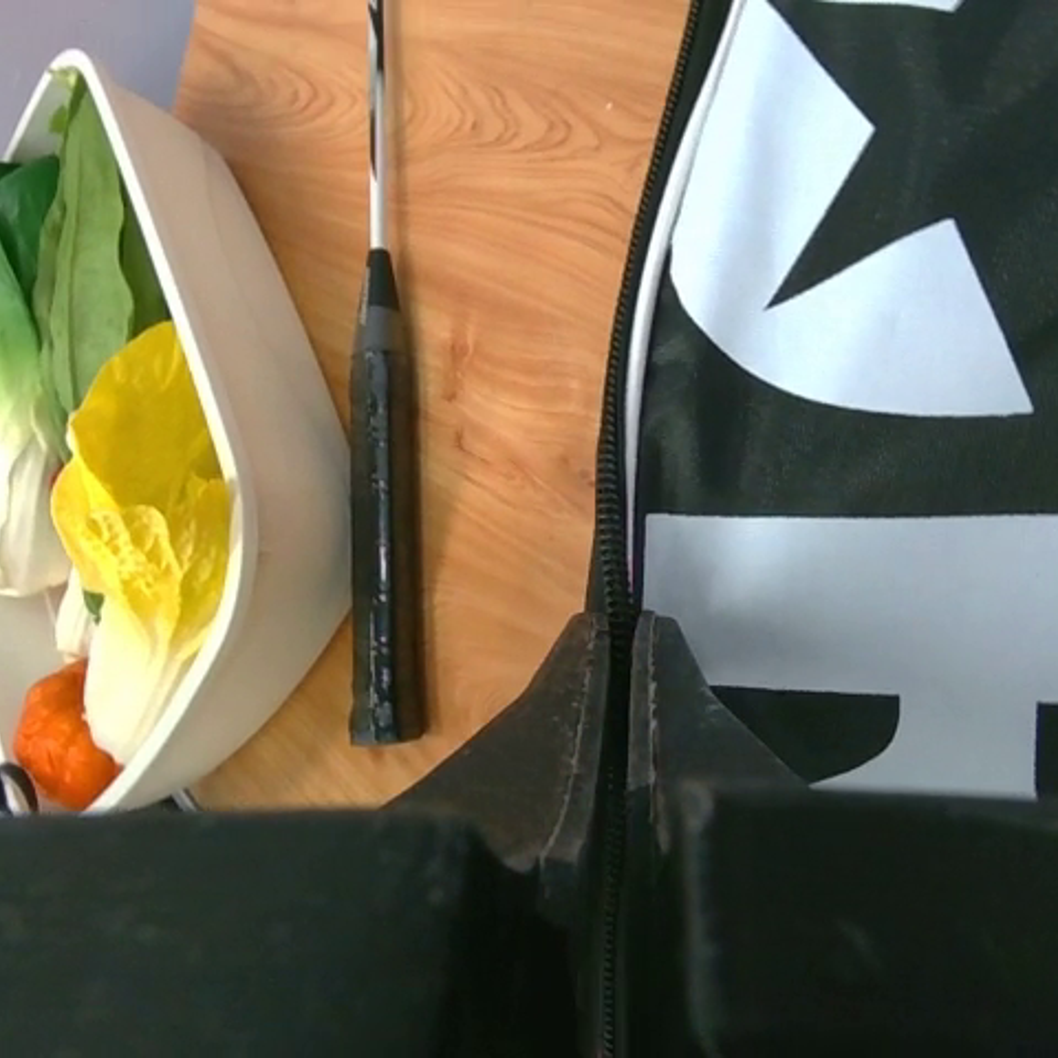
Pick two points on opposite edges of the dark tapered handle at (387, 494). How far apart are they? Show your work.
Real span ~ 20.5 cm
Opposite edges: (387, 254), (387, 741)
Span in the image = 741 - 254 = 487 px
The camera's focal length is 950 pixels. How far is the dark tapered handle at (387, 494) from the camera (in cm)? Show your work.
Distance = focal length * real span / span in the image = 950 * 20.5 / 487 = 40.0 cm
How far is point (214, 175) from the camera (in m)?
0.48
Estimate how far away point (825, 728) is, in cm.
15.4
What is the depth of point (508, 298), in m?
0.37
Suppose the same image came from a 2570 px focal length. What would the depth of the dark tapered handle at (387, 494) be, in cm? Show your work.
Distance = focal length * real span / span in the image = 2570 * 20.5 / 487 = 108.2 cm
